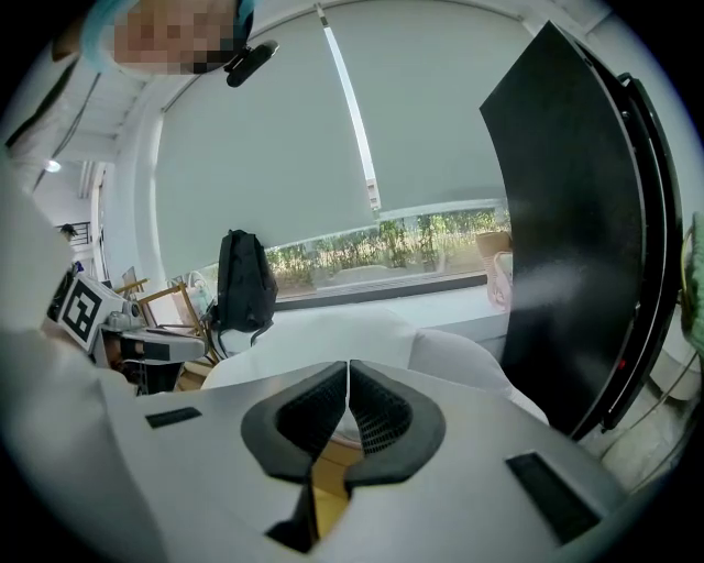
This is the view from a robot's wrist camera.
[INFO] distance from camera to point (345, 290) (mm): 875
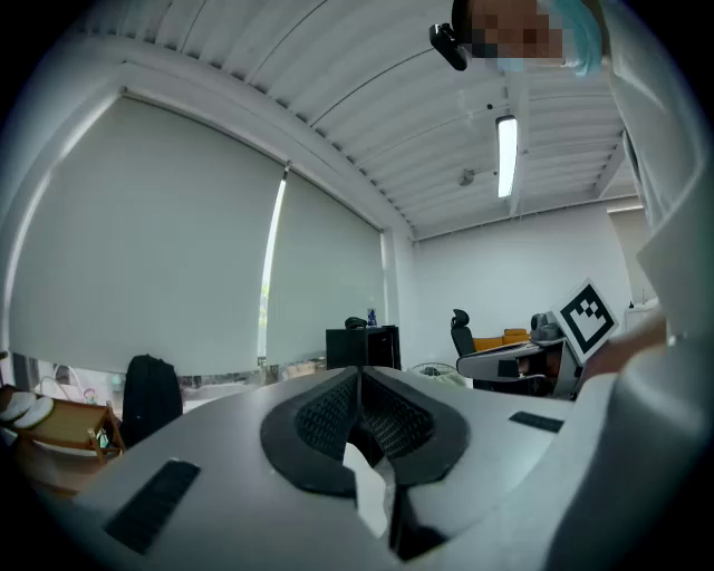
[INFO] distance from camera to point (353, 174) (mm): 1831
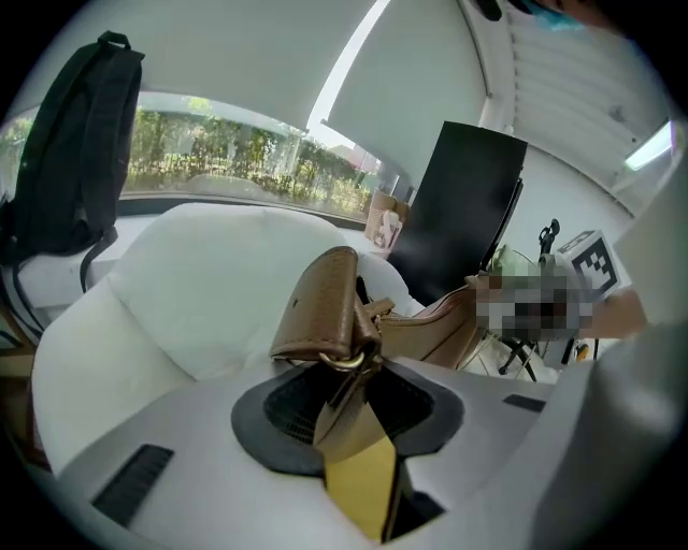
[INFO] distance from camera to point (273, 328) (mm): 257
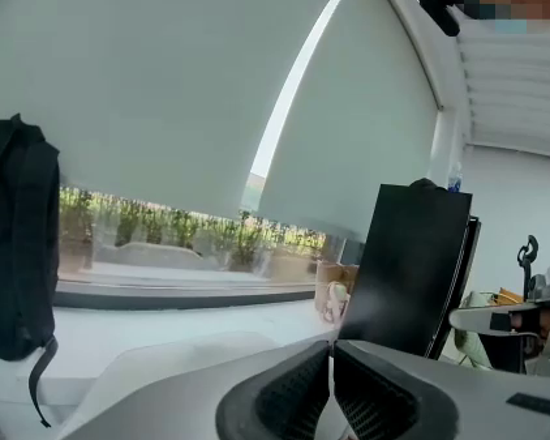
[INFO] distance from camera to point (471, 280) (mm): 1677
